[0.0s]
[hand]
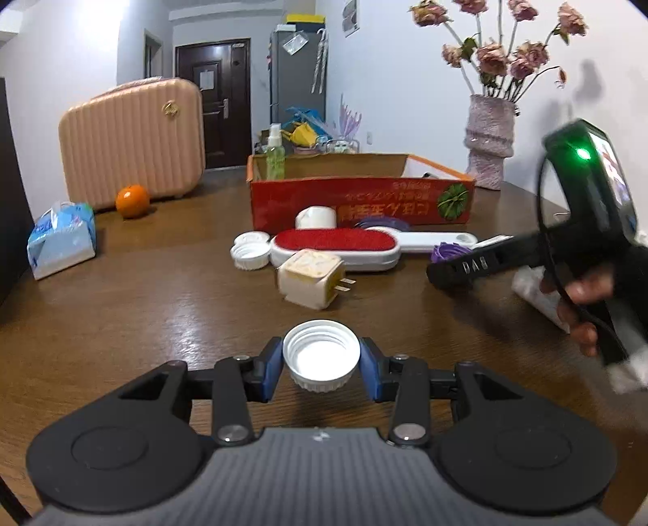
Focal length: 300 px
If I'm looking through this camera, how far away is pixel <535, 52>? approx. 40.1 centimeters
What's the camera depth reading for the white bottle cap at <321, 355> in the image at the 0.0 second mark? approx. 14.2 centimeters
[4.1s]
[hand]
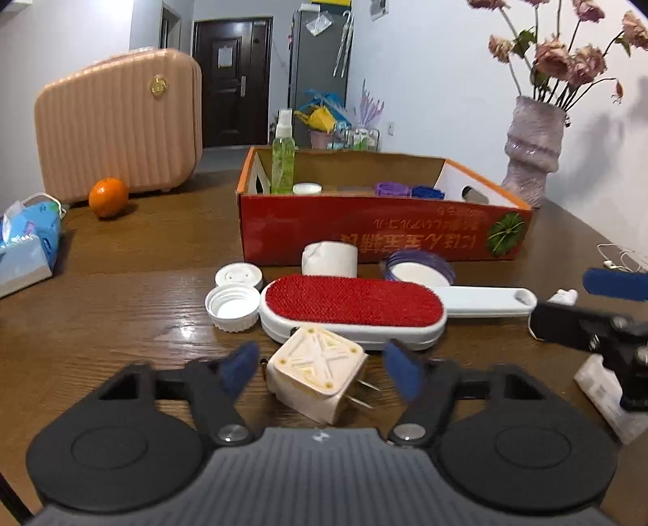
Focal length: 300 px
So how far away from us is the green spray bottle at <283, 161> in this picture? approx. 40.6 centimeters
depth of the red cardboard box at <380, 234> approx. 27.6 centimeters
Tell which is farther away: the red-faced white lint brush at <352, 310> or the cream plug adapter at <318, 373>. the red-faced white lint brush
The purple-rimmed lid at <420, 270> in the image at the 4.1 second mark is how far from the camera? approx. 28.5 centimeters
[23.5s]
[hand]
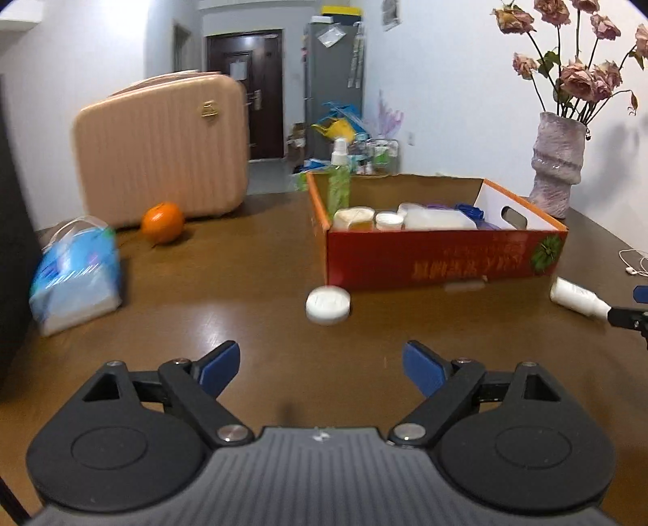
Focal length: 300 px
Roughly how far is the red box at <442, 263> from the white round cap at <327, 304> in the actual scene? approx. 12.8 centimeters
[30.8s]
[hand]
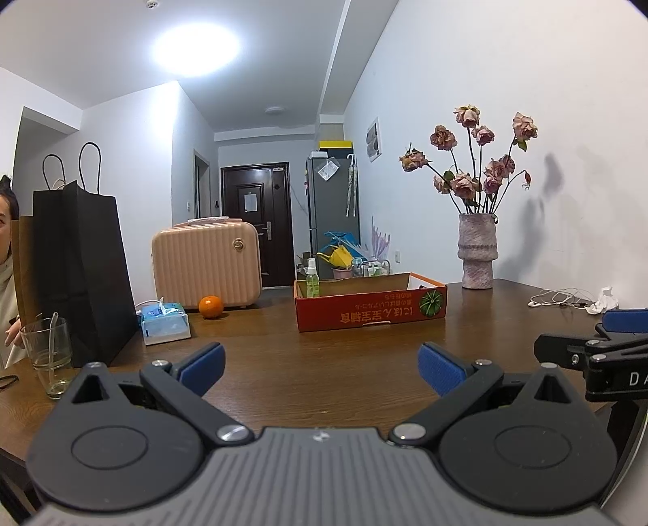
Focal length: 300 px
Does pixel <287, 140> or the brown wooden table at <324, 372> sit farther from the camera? pixel <287, 140>
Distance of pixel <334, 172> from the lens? approx. 335.2 centimeters
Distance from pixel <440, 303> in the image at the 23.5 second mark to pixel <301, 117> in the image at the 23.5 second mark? approx. 457.9 centimeters
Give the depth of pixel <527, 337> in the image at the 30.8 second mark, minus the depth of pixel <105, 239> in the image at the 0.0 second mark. 7.9 centimeters
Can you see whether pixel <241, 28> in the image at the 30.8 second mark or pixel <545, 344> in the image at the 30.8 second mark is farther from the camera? pixel <241, 28> in the image at the 30.8 second mark
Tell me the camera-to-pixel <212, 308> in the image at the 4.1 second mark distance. approx. 21.0 centimeters
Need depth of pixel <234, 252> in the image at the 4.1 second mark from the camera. approx. 29.9 centimeters
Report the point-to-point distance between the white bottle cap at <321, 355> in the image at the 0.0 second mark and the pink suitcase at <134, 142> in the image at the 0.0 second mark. approx. 54.3 centimeters
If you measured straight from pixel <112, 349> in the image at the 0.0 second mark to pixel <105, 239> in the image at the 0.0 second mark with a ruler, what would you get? approx. 26.9 centimeters
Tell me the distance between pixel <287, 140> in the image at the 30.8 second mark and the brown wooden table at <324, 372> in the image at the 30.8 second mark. approx. 511.6 centimeters
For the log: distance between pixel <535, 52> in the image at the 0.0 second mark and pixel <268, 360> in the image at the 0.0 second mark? approx. 76.2 centimeters
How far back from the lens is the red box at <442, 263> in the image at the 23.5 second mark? approx. 29.9 centimeters
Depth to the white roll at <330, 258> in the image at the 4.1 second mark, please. approx. 22.6 centimeters
